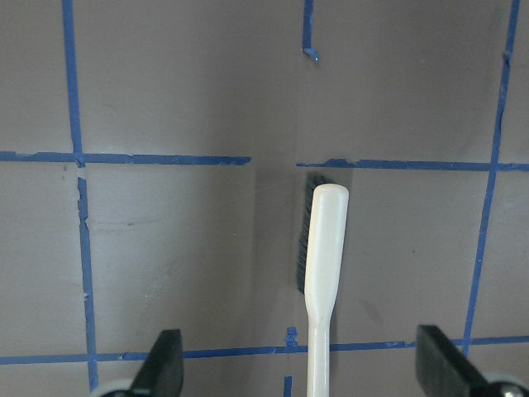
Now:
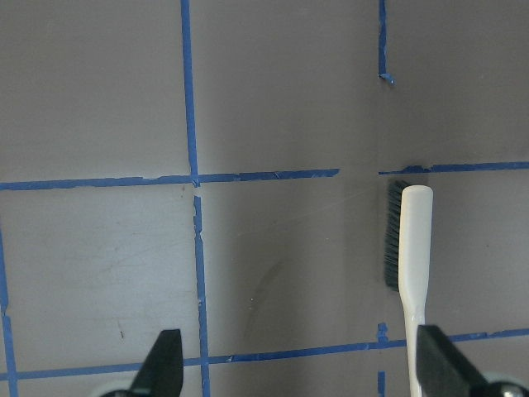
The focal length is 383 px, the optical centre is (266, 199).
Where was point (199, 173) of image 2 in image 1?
[84, 151]
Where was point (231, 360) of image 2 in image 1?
[122, 358]
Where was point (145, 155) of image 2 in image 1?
[18, 126]
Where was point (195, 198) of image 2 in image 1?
[79, 179]
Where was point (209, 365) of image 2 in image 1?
[97, 363]
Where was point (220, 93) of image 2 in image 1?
[109, 58]
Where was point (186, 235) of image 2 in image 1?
[69, 221]
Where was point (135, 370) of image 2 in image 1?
[14, 364]
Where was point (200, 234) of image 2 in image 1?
[85, 221]
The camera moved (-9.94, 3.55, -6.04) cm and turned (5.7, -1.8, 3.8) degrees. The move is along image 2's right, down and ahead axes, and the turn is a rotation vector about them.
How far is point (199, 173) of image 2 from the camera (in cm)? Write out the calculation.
Same point in image 1: (84, 151)
Lens distortion: small
Without the rotation = (84, 151) rotated by (-5.7, 1.8, -3.8) degrees = (98, 201)
Parallax in x = 98 - 199 = -101 px
Pixels from centre = 98 - 266 = -168 px
Depth = (focal length * move right - pixels from centre * move ahead) / parallax = (383 * (-9.94) - (-168) * (-6.04)) / (-101) = (-3807.02 - 1014.72) / (-101) = -4821.74 / (-101) = 47.7 cm
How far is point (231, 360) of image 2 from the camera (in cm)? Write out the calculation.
Same point in image 1: (122, 358)
Lens distortion: small
Without the rotation = (122, 358) rotated by (-5.7, 1.8, -3.8) degrees = (141, 412)
Parallax in x = 141 - 231 = -90 px
Pixels from centre = 141 - 266 = -125 px
Depth = (focal length * move right - pixels from centre * move ahead) / parallax = (383 * (-9.94) - (-125) * (-6.04)) / (-90) = (-3807.02 - 755) / (-90) = -4562.02 / (-90) = 50.7 cm
